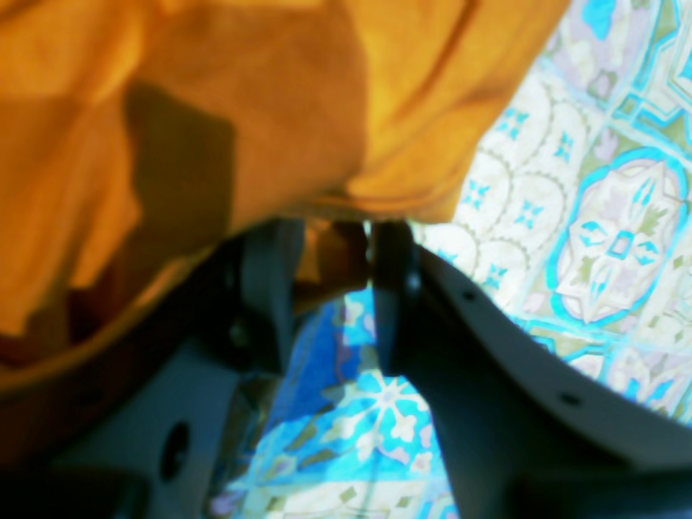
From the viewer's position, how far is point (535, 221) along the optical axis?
0.557 feet

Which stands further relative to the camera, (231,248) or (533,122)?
(533,122)

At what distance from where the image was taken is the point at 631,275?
0.208 meters

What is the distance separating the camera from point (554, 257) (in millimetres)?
181

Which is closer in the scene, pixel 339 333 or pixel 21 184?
pixel 21 184

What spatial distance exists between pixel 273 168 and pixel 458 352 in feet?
0.191

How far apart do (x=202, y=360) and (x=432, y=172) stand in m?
0.082

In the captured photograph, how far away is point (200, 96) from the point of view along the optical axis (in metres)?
0.087

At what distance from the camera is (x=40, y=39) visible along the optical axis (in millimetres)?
77

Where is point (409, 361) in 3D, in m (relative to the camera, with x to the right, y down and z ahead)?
(0.015, 0.025, 0.096)

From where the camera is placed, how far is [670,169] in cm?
19.4

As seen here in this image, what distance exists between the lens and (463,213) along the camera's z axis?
0.154m

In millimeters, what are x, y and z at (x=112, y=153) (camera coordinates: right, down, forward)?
(-53, -24, 86)

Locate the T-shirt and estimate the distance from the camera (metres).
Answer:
[114,109], 0.085 metres

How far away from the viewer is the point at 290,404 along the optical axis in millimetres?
149

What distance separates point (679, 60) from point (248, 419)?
0.229 m

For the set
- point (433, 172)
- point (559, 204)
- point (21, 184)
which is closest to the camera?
point (21, 184)

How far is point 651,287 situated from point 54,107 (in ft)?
0.882
